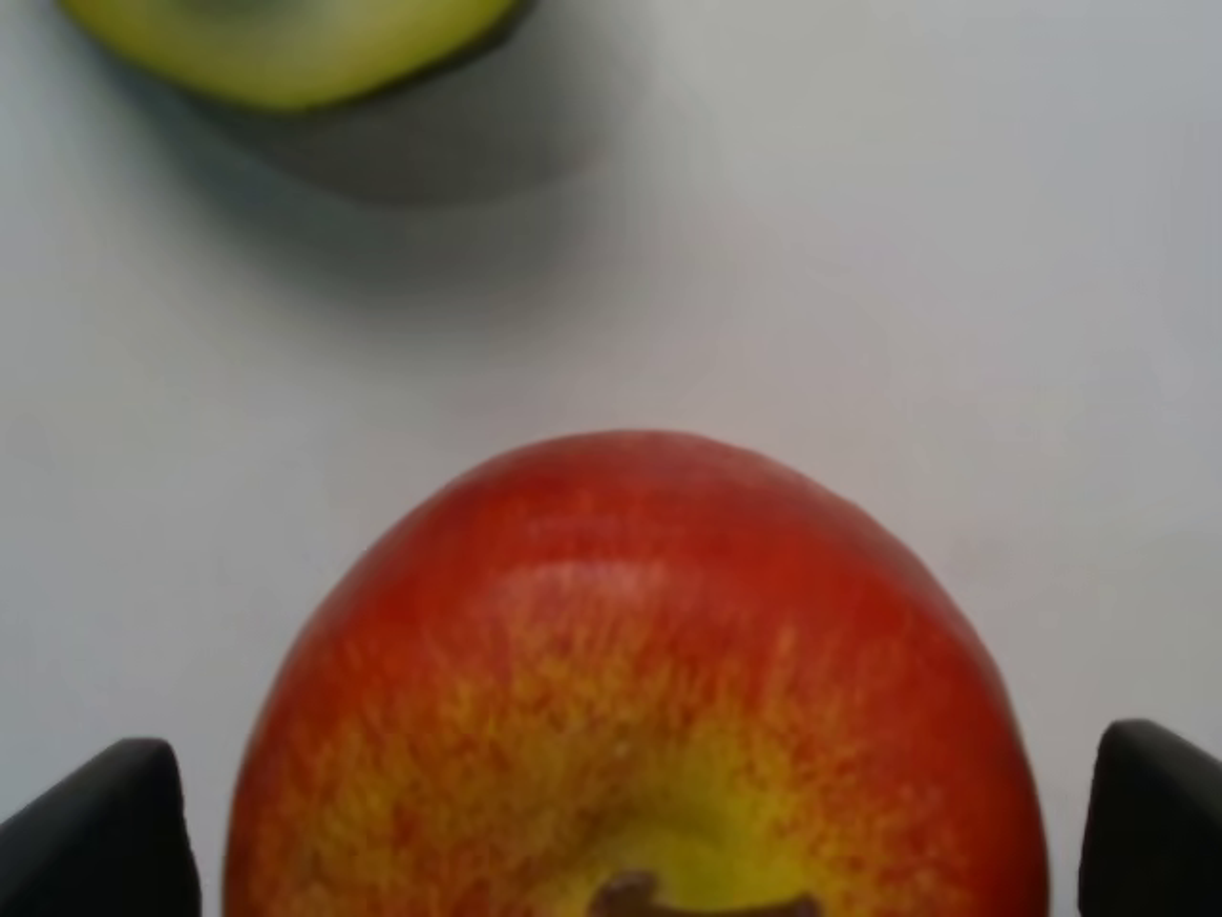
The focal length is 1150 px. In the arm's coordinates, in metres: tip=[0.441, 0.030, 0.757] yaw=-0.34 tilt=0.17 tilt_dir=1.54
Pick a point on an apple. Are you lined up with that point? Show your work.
Apple: pixel (631, 669)
Going straight down, the gripper lands at: (650, 761)
Offset right in the picture: about -0.002 m
Offset up in the picture: about 0.020 m
Picture right, in the arm's axes = (cos(yaw), sin(yaw)) = (cos(-0.34), sin(-0.34)) = (0.943, -0.333)
Picture up, in the arm's axes = (-sin(yaw), cos(yaw)) = (0.333, 0.943)
Move = offset right * picture right + offset up * picture up = -0.002 * (0.943, -0.333) + 0.020 * (0.333, 0.943) = (0.005, 0.020) m
Goal = tip + move = (0.441, 0.030) + (0.005, 0.020) = (0.446, 0.050) m
Length of the move = sqrt(0.005^2 + 0.020^2) = 0.021 m
Lined up (within 0.02 m)? 0.021 >= 0.02, so no
